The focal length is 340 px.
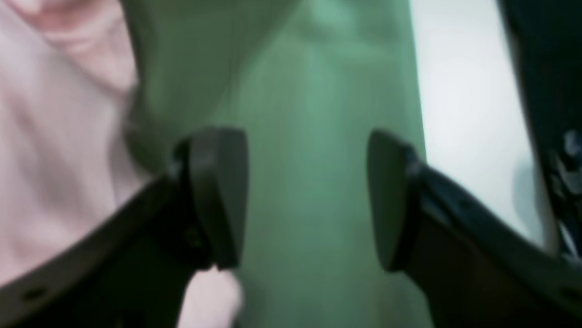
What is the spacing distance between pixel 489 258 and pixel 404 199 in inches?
1.06

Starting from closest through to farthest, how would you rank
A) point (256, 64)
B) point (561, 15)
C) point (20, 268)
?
point (20, 268) → point (256, 64) → point (561, 15)

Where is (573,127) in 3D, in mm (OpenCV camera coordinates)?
(267, -34, 305)

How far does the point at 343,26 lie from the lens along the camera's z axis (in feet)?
0.923

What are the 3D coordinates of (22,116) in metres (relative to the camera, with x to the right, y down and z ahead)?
(-0.168, -0.030, 0.219)

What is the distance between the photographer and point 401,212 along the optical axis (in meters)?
0.086

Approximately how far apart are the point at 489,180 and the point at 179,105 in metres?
0.260

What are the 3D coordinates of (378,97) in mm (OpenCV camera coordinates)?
(71, -53, 270)

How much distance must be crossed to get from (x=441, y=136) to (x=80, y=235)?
0.902 ft

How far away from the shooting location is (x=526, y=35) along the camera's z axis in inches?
12.76

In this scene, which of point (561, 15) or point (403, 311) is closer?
point (403, 311)

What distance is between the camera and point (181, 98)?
0.245 metres

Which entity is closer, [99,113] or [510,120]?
[99,113]

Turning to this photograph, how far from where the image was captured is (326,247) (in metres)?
0.242

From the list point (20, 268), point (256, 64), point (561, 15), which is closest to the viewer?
point (20, 268)

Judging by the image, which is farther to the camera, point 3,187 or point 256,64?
point 256,64

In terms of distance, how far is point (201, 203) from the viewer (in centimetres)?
8.5

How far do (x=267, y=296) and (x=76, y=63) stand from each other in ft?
0.665

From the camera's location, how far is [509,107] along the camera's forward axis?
11.97 inches

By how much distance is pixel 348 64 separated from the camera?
0.274 m

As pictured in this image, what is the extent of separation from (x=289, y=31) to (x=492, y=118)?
0.197 meters

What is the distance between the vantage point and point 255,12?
27.3cm

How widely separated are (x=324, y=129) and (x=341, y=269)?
106 millimetres
